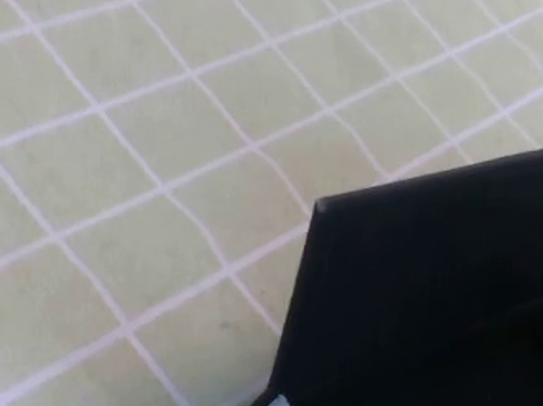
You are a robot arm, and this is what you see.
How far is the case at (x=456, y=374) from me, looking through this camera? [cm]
34.2
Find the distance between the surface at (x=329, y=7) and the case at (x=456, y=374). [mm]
196
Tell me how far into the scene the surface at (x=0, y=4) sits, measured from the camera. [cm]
38.1
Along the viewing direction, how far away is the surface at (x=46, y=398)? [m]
0.296
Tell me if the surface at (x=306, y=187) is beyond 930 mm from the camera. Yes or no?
No
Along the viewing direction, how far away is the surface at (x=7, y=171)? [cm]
33.8
